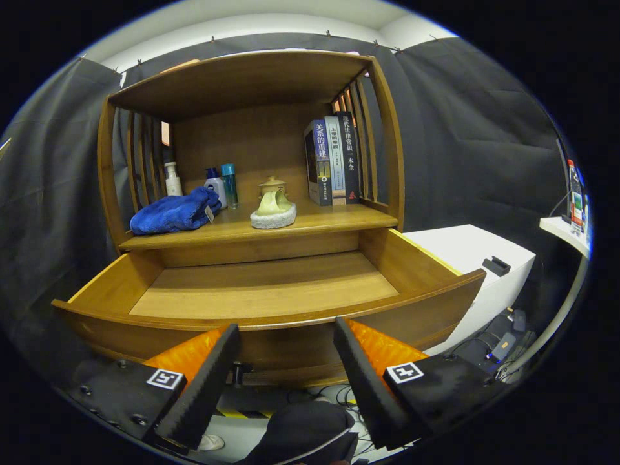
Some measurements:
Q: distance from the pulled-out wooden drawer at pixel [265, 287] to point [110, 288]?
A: 310 millimeters.
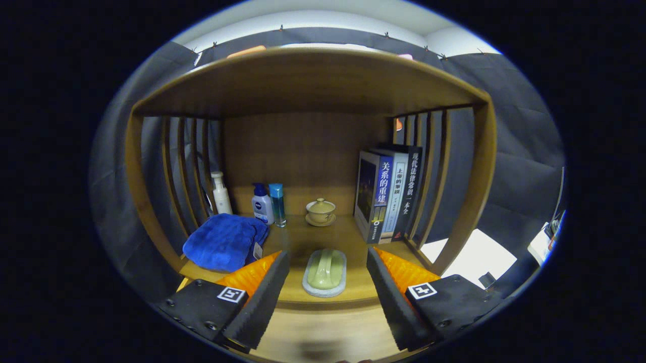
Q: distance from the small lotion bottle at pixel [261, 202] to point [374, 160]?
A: 337 millimeters.
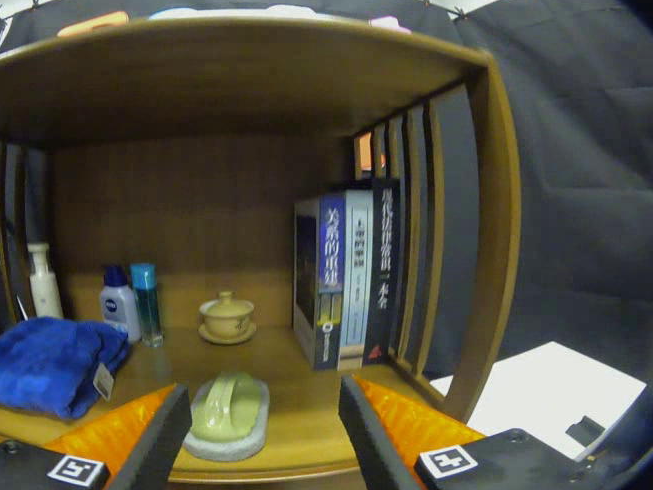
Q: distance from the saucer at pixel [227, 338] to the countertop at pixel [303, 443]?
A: 258 millimeters.
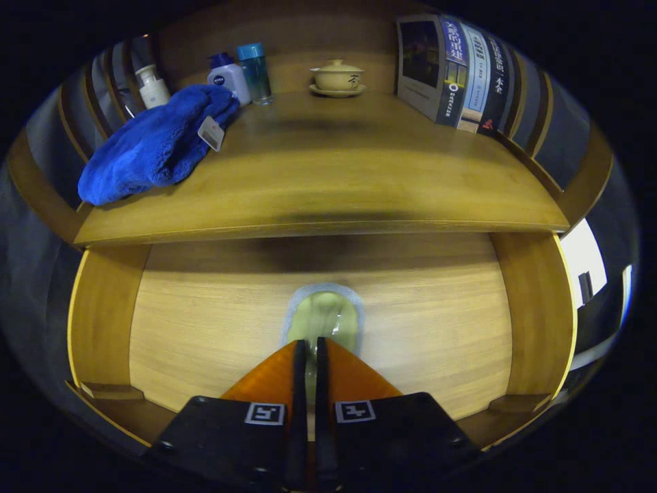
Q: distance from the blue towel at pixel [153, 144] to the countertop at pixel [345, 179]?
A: 161 millimeters.
